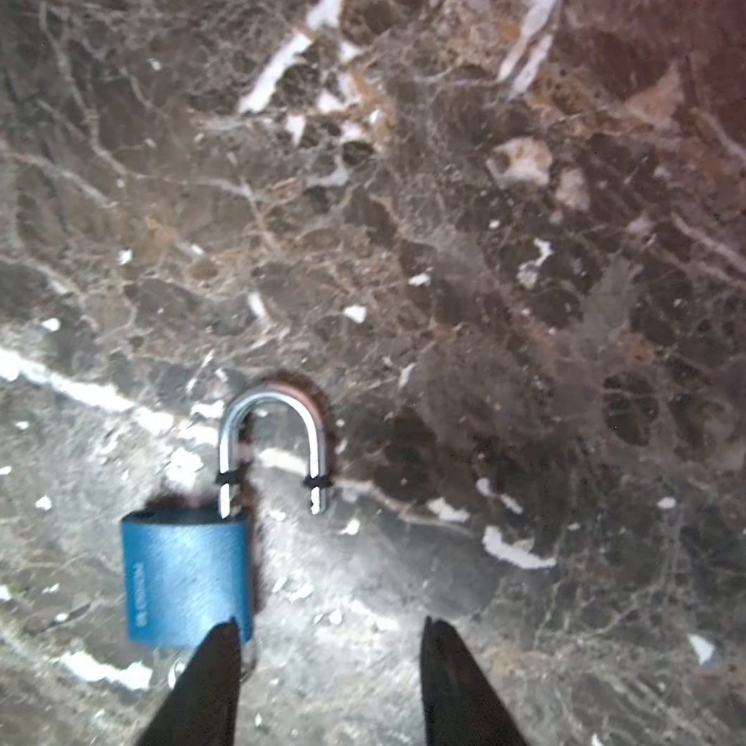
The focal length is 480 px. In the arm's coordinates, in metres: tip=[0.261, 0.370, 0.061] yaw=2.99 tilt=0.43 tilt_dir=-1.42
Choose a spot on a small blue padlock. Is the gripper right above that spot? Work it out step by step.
Small blue padlock: pixel (188, 551)
Where the gripper would land: (344, 545)
Error right in the image: about -0.044 m
Error up in the image: about 0.001 m
Image right, in the arm's axes = (cos(yaw), sin(yaw)) = (cos(2.99), sin(2.99)) = (-0.989, 0.151)
Image up, in the arm's axes = (-sin(yaw), cos(yaw)) = (-0.151, -0.989)
Move = error right * image right + error up * image up = -0.044 * (-0.989, 0.151) + 0.001 * (-0.151, -0.989) = (0.043, -0.008) m
New position = tip + move = (0.261, 0.370) + (0.043, -0.008) = (0.304, 0.362) m
Length of the move = sqrt(0.043^2 + (-0.008)^2) = 0.044 m
Lined up (within 0.02 m)? 0.044 >= 0.02, so no
